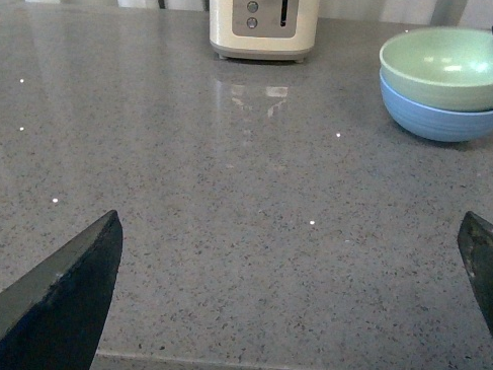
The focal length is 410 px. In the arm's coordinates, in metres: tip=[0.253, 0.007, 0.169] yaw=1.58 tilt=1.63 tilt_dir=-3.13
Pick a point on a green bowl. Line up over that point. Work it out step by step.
Green bowl: at (445, 68)
Spot straight below the gripper: below the picture
Error right in the picture ≈ 0.224 m
Error up in the picture ≈ 0.377 m
Picture right, in the arm's axes = (cos(yaw), sin(yaw)) = (cos(1.58), sin(1.58)) = (-0.009, 1.000)
Picture up, in the arm's axes = (-sin(yaw), cos(yaw)) = (-1.000, -0.009)
Move = error right · picture right + error up · picture up = 0.224 · (-0.009, 1.000) + 0.377 · (-1.000, -0.009) = (-0.379, 0.221) m
New position = tip + move = (0.253, 0.007) + (-0.379, 0.221) = (-0.126, 0.228) m
Distance to move = √((-0.379)² + 0.221²) = 0.439 m
Lined up before the move (within 0.02 m)? 0.439 ≥ 0.02, so no
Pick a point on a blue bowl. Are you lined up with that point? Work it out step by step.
Blue bowl: at (432, 124)
Spot straight below the gripper: below the picture
Error right in the picture ≈ 0.172 m
Error up in the picture ≈ 0.272 m
Picture right, in the arm's axes = (cos(yaw), sin(yaw)) = (cos(1.58), sin(1.58)) = (-0.009, 1.000)
Picture up, in the arm's axes = (-sin(yaw), cos(yaw)) = (-1.000, -0.009)
Move = error right · picture right + error up · picture up = 0.172 · (-0.009, 1.000) + 0.272 · (-1.000, -0.009) = (-0.274, 0.170) m
New position = tip + move = (0.253, 0.007) + (-0.274, 0.170) = (-0.021, 0.177) m
Distance to move = √((-0.274)² + 0.170²) = 0.322 m
Lined up (within 0.02 m)? 0.322 ≥ 0.02, so no
